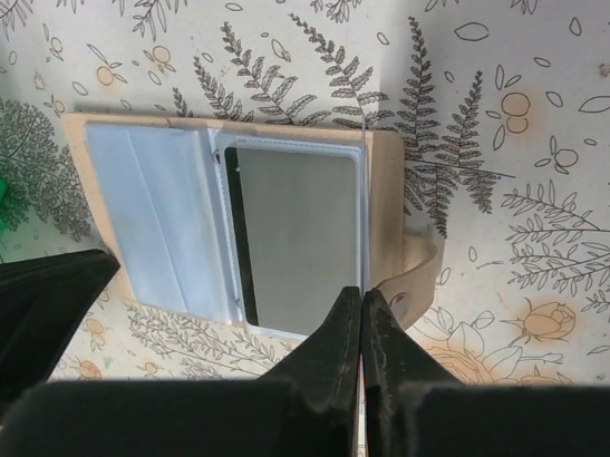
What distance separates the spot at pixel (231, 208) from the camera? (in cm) Looks like 20.6 centimeters.
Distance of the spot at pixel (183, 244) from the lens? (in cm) 23.0 centimeters from the camera.
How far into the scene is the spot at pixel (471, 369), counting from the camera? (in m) The camera is 0.198 meters from the spot at pixel (471, 369).
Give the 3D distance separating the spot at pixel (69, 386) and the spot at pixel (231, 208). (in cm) The distance is about 17.2 centimeters.
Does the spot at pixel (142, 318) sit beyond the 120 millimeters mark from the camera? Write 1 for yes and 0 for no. 1
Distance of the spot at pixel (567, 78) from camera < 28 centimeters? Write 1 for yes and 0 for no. 1
